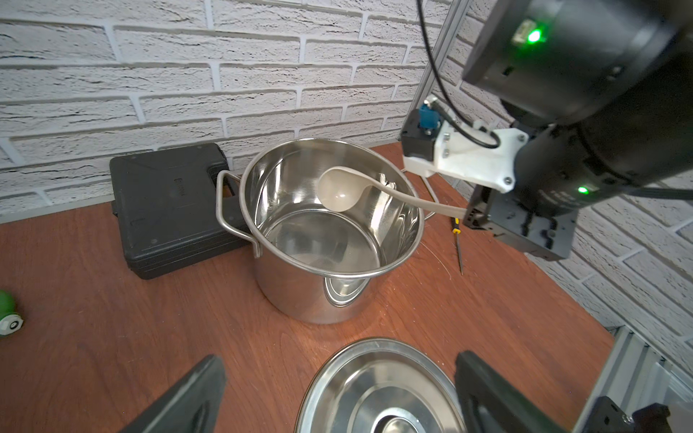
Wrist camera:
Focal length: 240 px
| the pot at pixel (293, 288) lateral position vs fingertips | Left by 63 millimetres |
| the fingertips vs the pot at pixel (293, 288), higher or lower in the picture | Lower |
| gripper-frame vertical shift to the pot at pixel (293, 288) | Down by 128 millimetres |
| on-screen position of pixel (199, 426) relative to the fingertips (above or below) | Below |
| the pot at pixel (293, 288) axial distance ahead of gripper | 187 millimetres |
